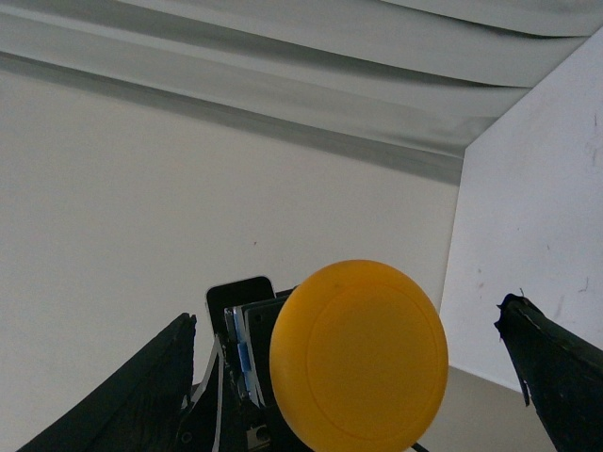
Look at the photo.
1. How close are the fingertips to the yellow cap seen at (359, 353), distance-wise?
2.9 cm
